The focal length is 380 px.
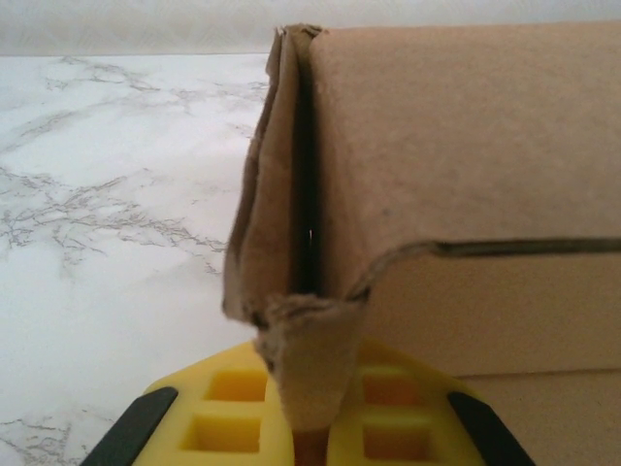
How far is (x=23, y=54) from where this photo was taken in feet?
1.256

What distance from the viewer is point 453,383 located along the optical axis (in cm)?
6.7

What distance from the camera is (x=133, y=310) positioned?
203 mm

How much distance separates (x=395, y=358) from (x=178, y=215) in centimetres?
20.0

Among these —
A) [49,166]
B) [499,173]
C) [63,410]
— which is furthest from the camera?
[49,166]

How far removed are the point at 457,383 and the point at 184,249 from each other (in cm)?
19.0

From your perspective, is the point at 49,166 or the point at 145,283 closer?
the point at 145,283

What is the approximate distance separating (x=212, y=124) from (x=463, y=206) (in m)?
0.287

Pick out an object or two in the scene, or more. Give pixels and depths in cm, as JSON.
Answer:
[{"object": "broad brown panel", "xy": [466, 136], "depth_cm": 4.8}]

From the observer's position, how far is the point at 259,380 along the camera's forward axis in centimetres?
7.1

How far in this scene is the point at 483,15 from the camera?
14.27 inches

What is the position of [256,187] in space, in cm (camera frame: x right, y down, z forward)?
(-0.7, -0.6, 5.4)

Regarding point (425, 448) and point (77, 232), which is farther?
point (77, 232)

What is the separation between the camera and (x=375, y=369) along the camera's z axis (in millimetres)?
72

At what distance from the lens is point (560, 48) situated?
6.5 centimetres

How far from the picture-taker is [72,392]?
0.584 feet

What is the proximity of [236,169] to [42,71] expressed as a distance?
0.246 meters

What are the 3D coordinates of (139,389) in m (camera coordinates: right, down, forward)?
(-0.080, 0.075, 0.178)
